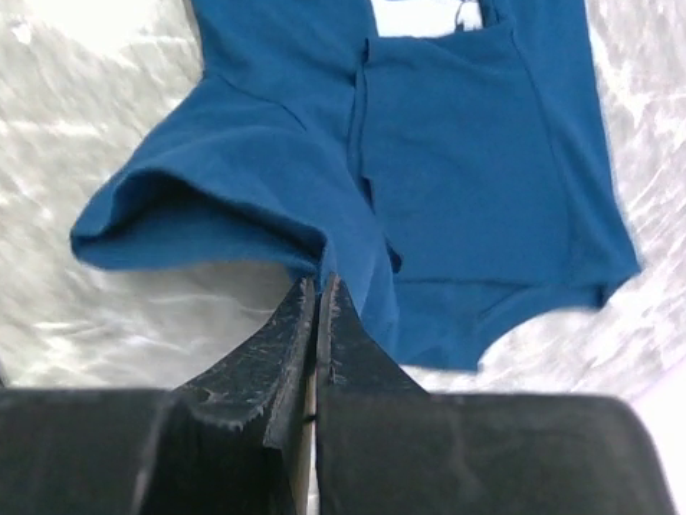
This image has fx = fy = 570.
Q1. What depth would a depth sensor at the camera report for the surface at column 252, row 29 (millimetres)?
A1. 310 mm

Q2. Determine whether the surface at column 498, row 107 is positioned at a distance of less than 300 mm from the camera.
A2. no

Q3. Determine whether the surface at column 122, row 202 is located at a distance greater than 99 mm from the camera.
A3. yes

